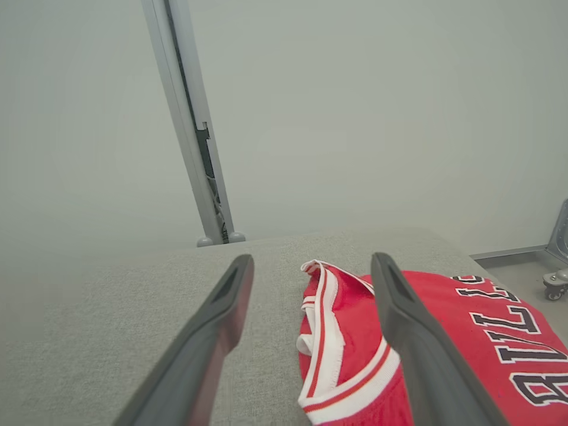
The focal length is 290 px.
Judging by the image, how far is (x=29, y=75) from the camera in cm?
56.8

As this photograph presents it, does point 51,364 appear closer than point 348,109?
Yes

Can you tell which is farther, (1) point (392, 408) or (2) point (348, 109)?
(2) point (348, 109)

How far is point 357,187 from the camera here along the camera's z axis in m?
0.70

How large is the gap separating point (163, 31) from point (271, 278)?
1.664ft

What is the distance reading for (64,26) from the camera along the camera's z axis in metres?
0.55

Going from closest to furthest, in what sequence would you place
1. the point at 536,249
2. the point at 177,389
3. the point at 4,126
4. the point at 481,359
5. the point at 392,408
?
1. the point at 177,389
2. the point at 392,408
3. the point at 481,359
4. the point at 4,126
5. the point at 536,249

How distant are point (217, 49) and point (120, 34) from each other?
0.547ft

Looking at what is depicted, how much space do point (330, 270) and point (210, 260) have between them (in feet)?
0.62

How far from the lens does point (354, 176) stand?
68.9 centimetres

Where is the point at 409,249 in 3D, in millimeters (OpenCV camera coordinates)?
(164, 48, 367)

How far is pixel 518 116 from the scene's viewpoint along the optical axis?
25.44 inches

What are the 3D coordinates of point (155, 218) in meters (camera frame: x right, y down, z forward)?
(-0.293, 0.013, 0.698)

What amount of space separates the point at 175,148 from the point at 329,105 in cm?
33.6

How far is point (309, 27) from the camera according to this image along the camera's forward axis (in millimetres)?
568

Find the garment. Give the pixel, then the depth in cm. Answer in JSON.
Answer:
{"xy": [522, 349], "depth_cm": 18.7}

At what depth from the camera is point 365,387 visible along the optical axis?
16.7 centimetres

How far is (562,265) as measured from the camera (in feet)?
2.48
